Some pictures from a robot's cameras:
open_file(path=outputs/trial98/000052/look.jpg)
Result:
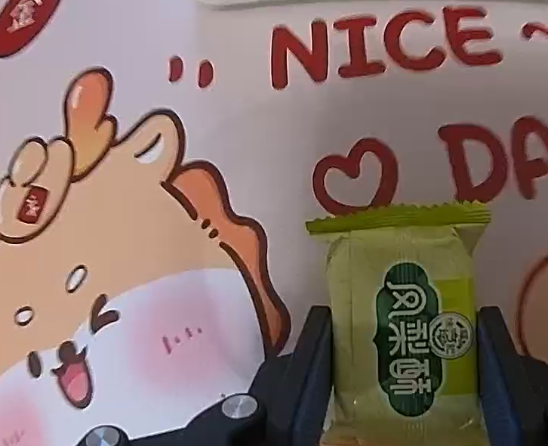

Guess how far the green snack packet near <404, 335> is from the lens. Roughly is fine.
4 inches
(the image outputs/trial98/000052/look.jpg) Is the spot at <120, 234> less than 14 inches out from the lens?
yes
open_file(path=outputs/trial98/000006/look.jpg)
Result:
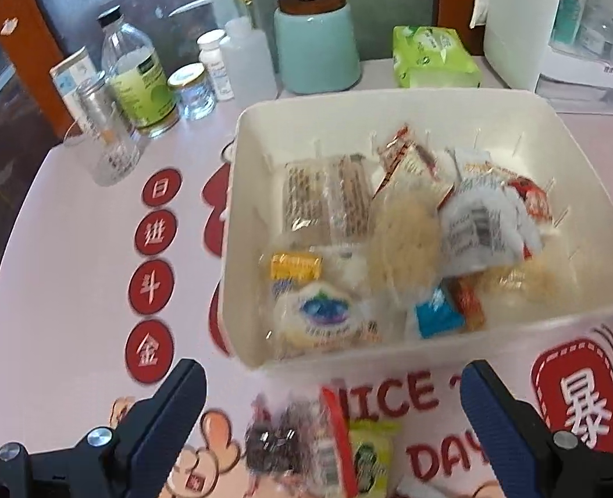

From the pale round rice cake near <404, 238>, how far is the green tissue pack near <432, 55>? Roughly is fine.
11 inches
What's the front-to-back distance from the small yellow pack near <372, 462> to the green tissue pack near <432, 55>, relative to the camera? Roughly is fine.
6 inches
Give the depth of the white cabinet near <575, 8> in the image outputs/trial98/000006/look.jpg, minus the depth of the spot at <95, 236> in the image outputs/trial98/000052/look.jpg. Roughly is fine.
5 inches
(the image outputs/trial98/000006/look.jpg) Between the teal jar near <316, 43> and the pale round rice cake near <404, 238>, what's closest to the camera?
the pale round rice cake
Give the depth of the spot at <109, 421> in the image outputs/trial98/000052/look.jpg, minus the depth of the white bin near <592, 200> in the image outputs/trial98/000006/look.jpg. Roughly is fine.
-3 inches
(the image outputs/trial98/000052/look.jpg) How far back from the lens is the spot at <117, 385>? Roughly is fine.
6 inches
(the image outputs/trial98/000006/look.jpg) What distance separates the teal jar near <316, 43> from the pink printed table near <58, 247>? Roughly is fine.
16 inches
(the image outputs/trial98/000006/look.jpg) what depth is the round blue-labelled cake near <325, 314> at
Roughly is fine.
10 inches
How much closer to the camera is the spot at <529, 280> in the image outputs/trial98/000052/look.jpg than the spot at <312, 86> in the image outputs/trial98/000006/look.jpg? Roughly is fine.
12 inches
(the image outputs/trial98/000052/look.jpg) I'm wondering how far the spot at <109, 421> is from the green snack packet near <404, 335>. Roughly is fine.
4 inches
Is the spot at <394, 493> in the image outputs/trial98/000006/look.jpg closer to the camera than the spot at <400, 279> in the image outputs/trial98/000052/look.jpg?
no
